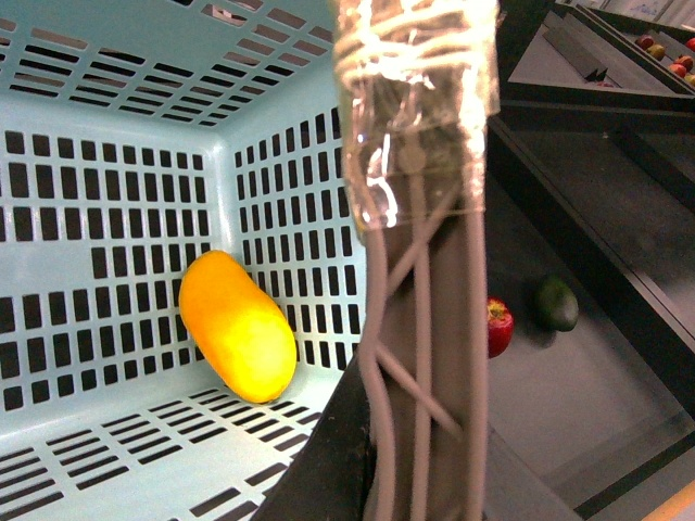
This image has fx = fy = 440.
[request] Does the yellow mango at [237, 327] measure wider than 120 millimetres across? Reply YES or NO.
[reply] NO
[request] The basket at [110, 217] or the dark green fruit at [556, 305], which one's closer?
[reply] basket
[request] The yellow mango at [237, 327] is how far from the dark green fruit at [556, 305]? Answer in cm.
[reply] 56.7
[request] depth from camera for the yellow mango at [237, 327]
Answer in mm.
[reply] 284
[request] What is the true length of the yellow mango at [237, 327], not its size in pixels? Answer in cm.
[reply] 11.0
